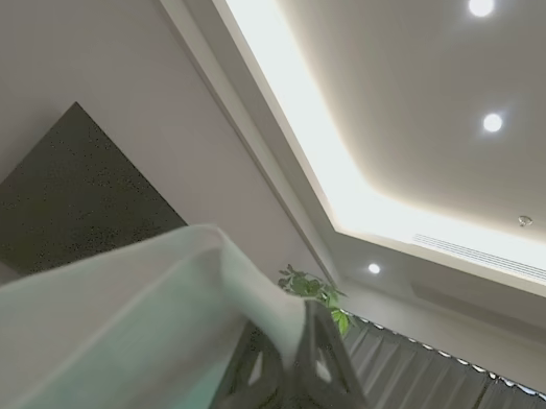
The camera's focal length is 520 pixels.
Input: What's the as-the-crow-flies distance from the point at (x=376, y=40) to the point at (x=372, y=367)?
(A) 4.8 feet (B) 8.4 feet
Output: (B)
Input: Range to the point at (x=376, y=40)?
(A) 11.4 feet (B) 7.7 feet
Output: (B)
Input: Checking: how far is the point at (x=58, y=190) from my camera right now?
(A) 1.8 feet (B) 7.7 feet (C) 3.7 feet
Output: (B)
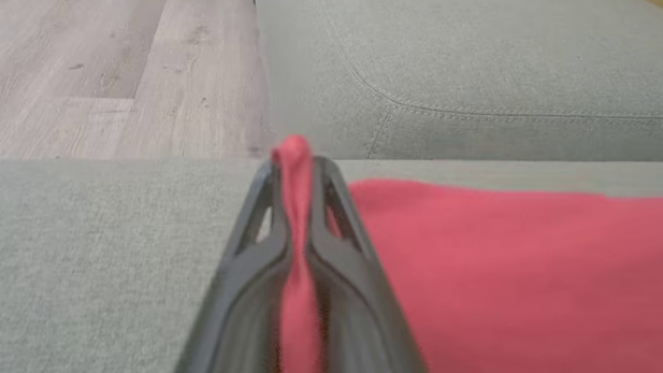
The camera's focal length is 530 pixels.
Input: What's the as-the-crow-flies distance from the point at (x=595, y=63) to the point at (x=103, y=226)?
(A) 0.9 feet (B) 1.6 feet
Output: (B)
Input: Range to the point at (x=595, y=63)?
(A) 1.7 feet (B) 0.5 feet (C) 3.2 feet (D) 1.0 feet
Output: (A)
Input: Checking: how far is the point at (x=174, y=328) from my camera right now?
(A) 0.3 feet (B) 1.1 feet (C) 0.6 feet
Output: (C)
